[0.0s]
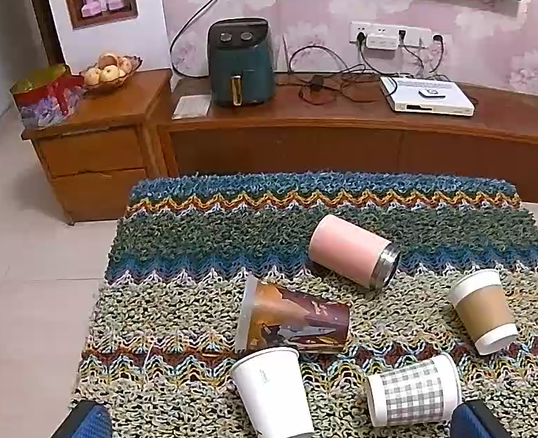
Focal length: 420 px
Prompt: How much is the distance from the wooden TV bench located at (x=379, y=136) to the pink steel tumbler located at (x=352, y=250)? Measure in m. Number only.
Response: 1.04

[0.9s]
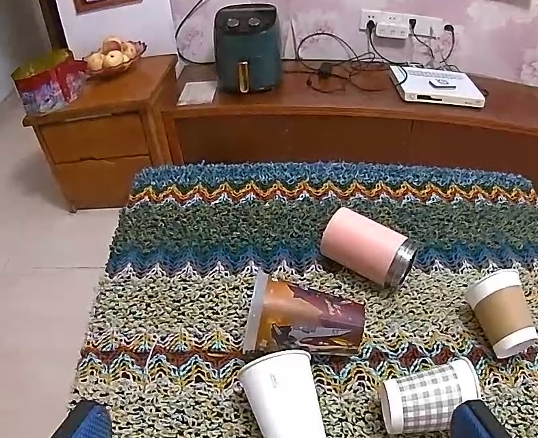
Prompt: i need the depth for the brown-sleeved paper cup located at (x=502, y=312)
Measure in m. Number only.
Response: 0.39

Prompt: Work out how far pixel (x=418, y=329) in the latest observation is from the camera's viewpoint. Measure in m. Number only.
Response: 0.44

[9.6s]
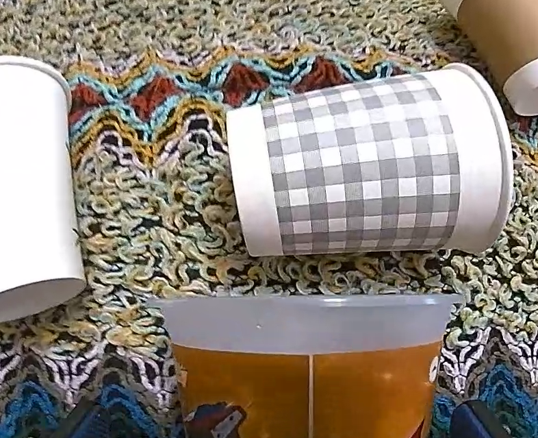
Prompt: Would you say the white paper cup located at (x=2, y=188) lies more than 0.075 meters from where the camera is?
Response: yes

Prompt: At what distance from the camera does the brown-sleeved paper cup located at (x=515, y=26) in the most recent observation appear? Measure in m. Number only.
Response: 0.17

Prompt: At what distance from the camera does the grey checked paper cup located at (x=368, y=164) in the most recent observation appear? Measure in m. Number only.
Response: 0.12

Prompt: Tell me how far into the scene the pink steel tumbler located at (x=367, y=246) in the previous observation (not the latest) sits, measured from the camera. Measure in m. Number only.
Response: 0.47

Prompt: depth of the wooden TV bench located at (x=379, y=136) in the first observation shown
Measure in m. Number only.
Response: 1.44

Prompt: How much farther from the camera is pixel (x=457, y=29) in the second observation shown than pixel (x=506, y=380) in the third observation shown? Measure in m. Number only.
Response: 1.33

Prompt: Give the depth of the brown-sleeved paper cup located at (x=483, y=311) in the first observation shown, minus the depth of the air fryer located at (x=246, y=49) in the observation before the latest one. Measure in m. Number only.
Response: -0.90

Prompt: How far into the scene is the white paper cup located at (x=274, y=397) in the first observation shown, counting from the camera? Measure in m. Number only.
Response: 0.36

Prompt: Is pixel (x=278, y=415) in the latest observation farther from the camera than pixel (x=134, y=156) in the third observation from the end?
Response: no

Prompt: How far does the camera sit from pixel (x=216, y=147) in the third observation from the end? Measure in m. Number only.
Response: 1.52

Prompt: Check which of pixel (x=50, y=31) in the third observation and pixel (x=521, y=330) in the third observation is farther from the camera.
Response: pixel (x=50, y=31) in the third observation

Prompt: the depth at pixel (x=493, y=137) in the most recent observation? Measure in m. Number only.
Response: 0.11

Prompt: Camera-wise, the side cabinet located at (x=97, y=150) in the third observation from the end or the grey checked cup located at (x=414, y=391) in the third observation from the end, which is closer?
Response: grey checked cup

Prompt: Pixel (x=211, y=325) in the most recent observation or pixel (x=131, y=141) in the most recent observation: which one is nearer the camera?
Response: pixel (x=211, y=325) in the most recent observation

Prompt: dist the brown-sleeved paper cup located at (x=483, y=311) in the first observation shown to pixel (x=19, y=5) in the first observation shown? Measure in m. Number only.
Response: 3.24

